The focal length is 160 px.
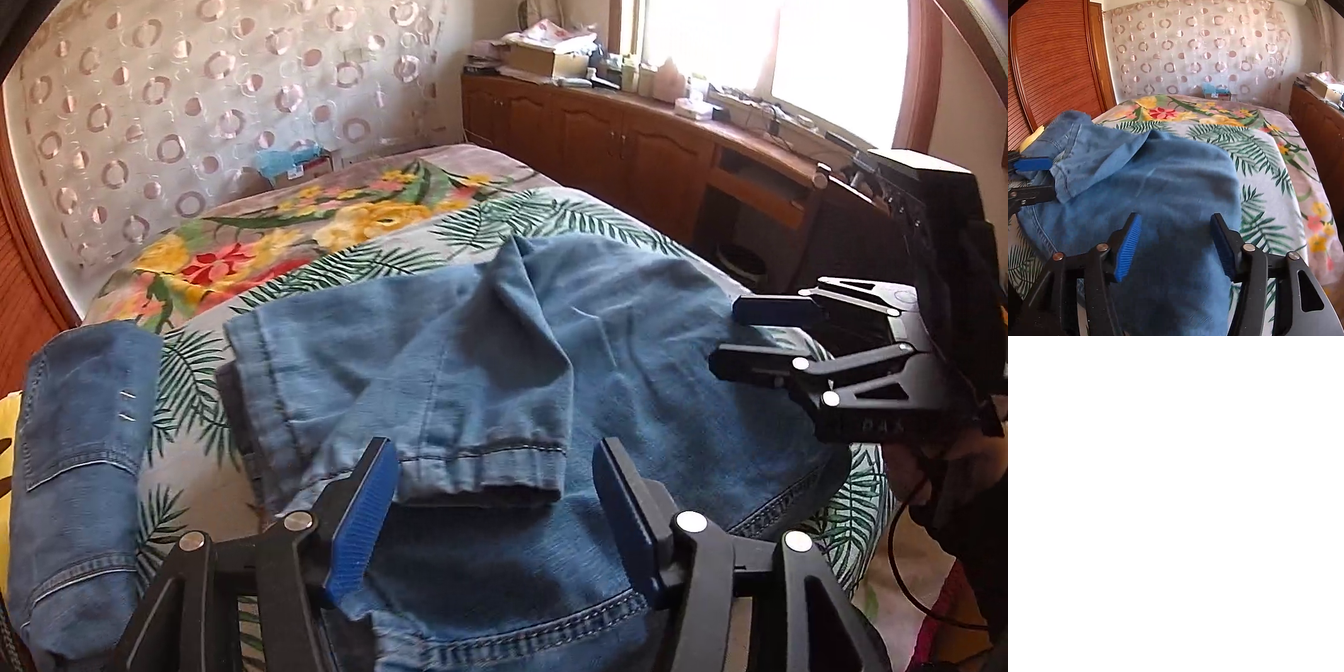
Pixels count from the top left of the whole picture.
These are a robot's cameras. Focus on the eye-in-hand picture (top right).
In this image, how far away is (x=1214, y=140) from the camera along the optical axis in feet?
1.206

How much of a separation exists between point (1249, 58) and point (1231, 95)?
1.817ft

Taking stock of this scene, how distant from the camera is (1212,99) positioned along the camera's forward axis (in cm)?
173.5

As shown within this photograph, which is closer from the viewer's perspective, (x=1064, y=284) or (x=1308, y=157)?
(x=1064, y=284)

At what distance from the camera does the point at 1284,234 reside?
0.564 feet

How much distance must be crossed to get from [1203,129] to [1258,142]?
0.144 meters

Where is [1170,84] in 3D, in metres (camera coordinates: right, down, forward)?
(-0.063, -1.106, 1.956)

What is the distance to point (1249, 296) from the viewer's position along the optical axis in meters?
0.045

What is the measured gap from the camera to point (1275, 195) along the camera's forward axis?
225mm

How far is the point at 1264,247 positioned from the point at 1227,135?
27.8 cm

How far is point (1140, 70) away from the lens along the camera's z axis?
6.276 ft

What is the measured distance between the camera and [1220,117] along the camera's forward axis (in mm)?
1115

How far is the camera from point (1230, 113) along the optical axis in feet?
3.885

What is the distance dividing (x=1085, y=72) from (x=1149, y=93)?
1.160 meters

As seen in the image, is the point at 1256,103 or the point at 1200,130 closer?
the point at 1200,130

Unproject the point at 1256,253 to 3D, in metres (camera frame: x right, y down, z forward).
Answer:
(0.043, 0.044, 0.070)

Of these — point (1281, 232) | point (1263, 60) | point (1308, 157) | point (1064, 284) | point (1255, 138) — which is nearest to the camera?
point (1064, 284)
